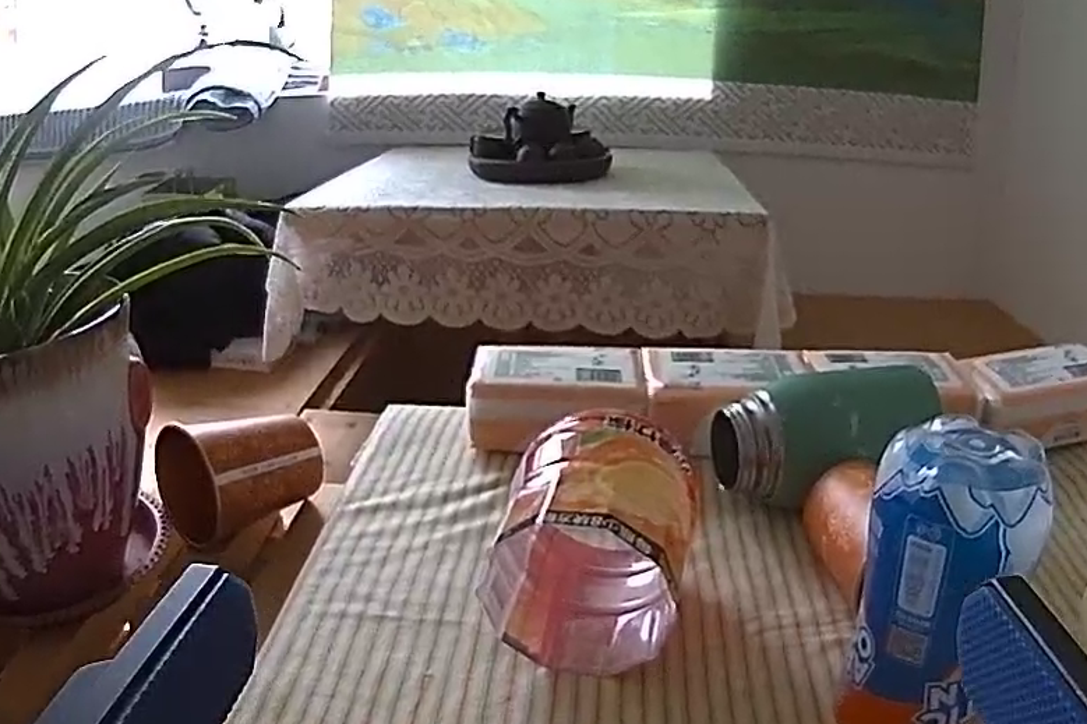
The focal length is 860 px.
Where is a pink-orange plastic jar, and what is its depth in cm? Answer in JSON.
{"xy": [589, 541], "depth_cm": 31.5}
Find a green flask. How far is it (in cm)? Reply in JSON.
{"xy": [819, 433], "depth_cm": 43.9}
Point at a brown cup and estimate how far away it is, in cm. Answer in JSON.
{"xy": [237, 474], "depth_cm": 43.4}
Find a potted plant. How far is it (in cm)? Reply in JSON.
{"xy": [3, 470], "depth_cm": 30.5}
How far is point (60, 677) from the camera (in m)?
0.325
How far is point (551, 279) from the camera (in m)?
1.211
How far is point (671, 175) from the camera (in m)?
1.454
